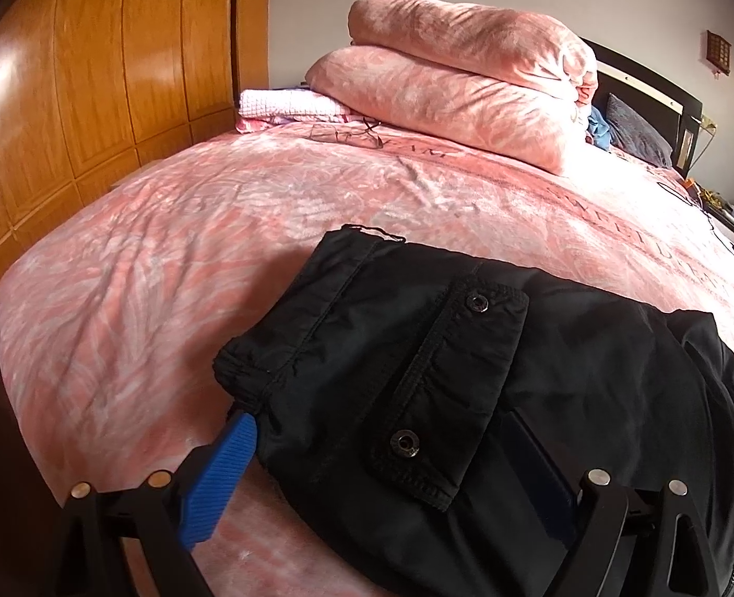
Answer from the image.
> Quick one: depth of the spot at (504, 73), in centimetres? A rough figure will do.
The image puts the spot at (504, 73) at a depth of 48cm.
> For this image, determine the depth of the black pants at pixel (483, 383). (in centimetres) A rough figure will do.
The black pants at pixel (483, 383) are at a depth of 13cm.
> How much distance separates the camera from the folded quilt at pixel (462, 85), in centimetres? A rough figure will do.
The distance between the lens and the folded quilt at pixel (462, 85) is 52cm.
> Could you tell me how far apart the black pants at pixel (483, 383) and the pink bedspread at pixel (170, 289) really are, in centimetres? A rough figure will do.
As the crow flies, the black pants at pixel (483, 383) to the pink bedspread at pixel (170, 289) is 24cm.
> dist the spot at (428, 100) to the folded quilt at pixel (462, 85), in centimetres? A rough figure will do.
The distance from the spot at (428, 100) to the folded quilt at pixel (462, 85) is 8cm.
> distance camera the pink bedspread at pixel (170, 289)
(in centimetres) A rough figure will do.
Seen from the camera, the pink bedspread at pixel (170, 289) lies at a depth of 23cm.
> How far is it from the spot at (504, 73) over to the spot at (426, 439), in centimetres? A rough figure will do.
In the real scene, the spot at (504, 73) and the spot at (426, 439) are separated by 67cm, point to point.
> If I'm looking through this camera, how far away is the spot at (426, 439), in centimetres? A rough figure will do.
The camera sees the spot at (426, 439) at a depth of 12cm.
